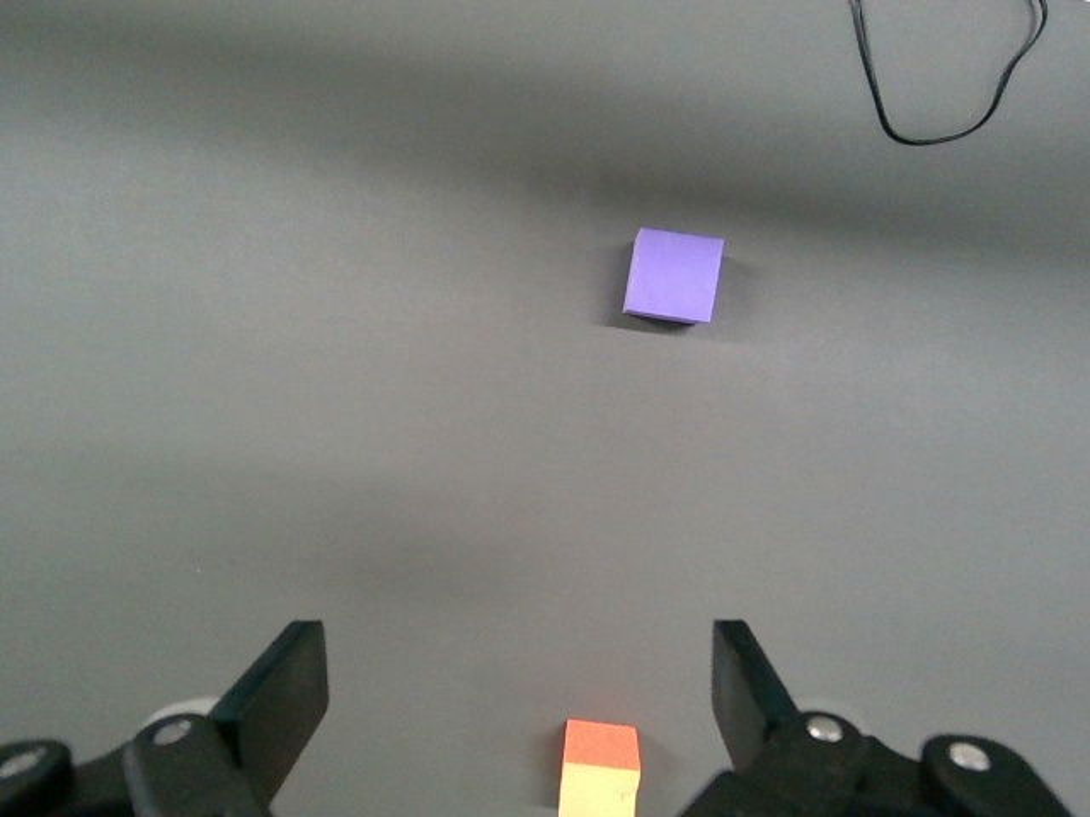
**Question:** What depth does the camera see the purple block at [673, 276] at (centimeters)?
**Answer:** 47.8 cm

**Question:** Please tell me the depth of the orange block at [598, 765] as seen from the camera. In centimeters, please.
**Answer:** 51.9 cm

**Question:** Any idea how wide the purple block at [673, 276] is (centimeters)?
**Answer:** 6.5 cm

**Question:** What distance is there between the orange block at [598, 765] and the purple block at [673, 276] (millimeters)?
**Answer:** 384 mm

